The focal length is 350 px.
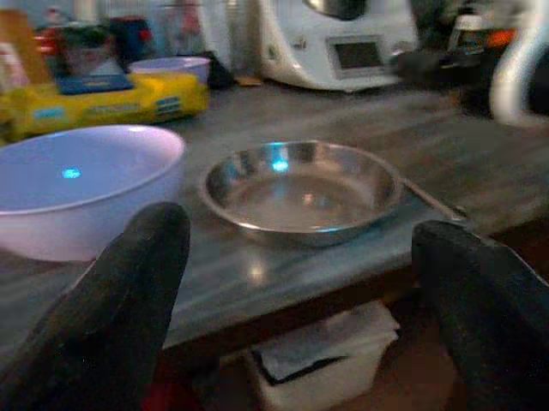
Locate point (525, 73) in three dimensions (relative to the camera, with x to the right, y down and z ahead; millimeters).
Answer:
(142, -75, 199)

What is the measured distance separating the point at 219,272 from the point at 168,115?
0.323 meters

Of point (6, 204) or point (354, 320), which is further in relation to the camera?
point (354, 320)

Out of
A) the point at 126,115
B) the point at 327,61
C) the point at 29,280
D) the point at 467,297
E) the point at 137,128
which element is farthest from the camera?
the point at 327,61

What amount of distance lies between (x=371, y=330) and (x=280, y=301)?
57.5cm

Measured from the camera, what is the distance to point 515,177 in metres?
0.330

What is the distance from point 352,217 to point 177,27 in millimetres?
627

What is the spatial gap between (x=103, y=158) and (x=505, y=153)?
40.7 centimetres

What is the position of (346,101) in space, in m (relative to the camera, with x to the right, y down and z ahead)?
(0.114, -0.172, 0.588)

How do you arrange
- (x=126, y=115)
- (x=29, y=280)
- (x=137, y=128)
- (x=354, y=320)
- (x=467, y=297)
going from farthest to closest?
(x=354, y=320) → (x=126, y=115) → (x=137, y=128) → (x=29, y=280) → (x=467, y=297)

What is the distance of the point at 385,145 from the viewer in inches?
16.15

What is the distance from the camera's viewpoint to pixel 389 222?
0.885ft

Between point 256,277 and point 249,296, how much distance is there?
0.048 feet

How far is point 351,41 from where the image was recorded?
24.78 inches

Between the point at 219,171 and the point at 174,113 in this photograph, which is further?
the point at 174,113

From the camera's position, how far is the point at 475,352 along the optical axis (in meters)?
0.072

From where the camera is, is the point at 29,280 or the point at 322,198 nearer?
the point at 29,280

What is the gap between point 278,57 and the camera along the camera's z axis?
0.624m

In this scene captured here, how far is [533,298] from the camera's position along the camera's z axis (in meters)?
0.061

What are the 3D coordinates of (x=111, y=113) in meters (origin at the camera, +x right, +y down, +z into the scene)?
(-0.209, -0.112, 0.430)

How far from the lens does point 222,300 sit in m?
0.206

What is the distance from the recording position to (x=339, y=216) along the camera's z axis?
27.8 centimetres
